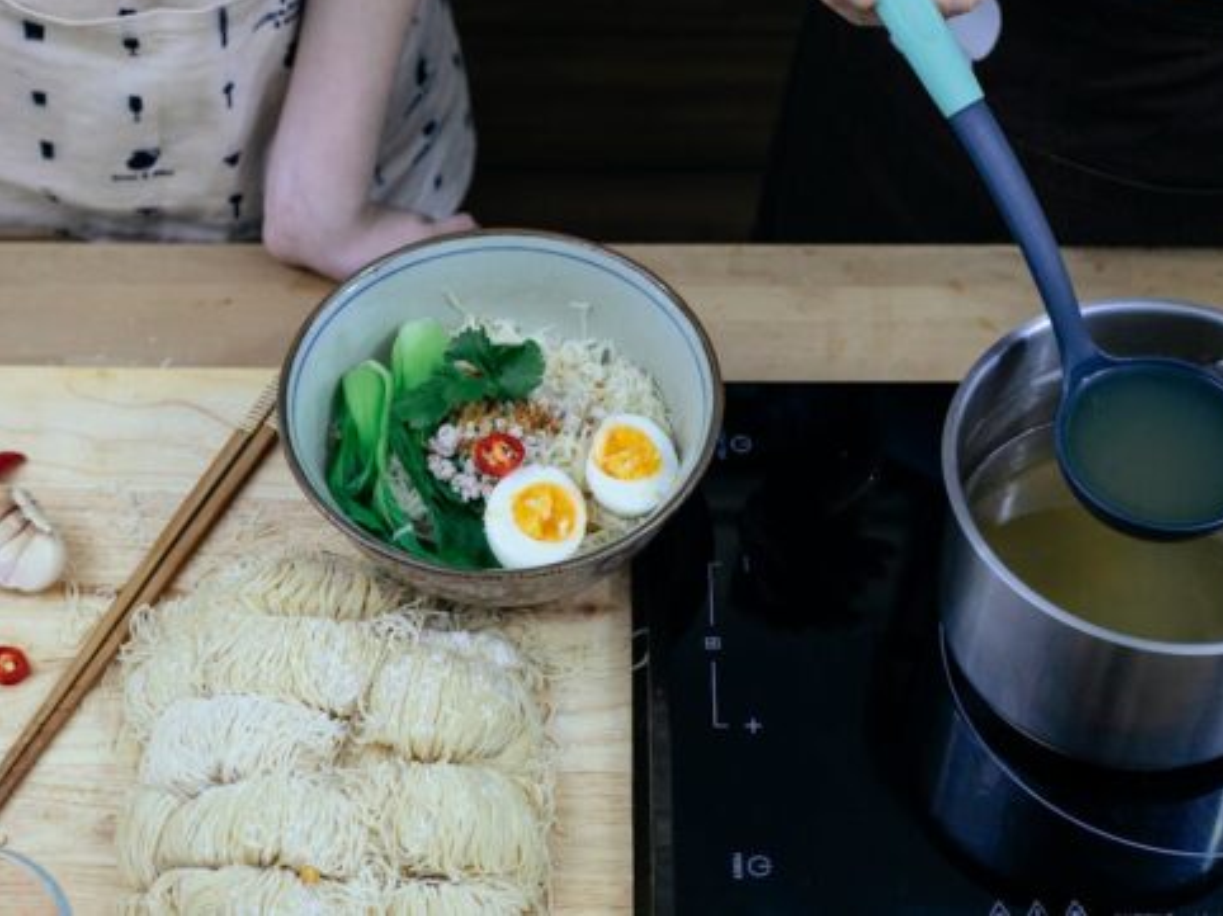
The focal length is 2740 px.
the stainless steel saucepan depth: 1.08 m
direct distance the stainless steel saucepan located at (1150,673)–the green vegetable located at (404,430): 0.35 m
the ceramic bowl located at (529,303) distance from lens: 1.27 m
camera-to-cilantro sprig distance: 1.23 m
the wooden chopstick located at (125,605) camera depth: 1.21 m
